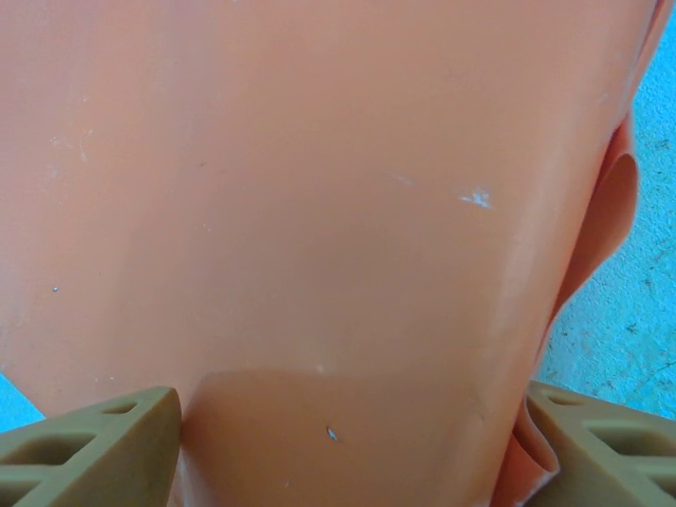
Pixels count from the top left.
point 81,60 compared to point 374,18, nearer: point 374,18
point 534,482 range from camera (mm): 65
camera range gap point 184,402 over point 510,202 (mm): 27
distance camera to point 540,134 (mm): 65
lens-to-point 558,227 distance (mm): 64
